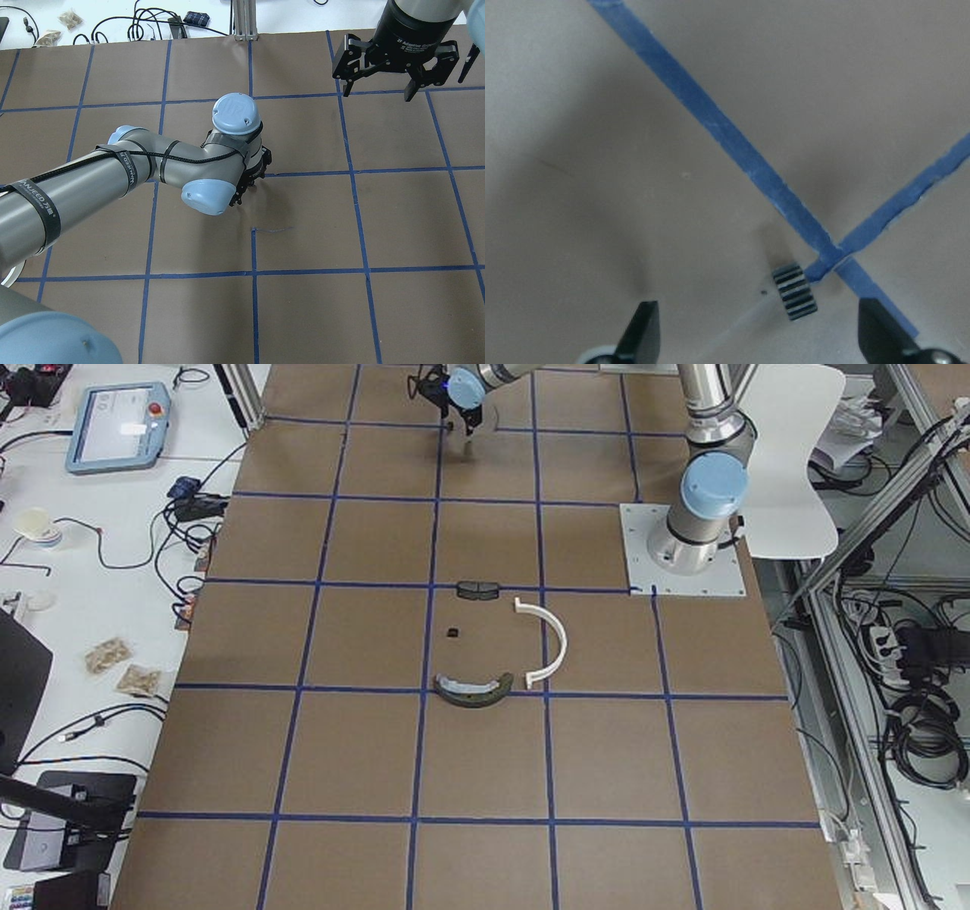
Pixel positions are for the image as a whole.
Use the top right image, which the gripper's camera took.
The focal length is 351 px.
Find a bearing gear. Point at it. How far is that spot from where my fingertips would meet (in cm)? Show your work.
Where the fingertips would meet: at (756, 309), depth ≈ 16.0 cm
Bearing gear: at (794, 293), depth ≈ 15.1 cm
Forward = object depth − fingertip depth = 15.1 − 16.0 = -0.9 cm
Right of the fingertips ≈ 1.6 cm
Down from the fingertips ≈ -1.0 cm
Straight-line distance = √(forward² + right² + down²) = √((-0.9)² + 1.6² + (-1.0)²) = 2.1 cm
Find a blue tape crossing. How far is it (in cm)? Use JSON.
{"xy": [834, 256], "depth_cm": 15.5}
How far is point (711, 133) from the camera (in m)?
0.145
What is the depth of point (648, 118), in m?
0.143
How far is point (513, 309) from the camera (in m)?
0.156
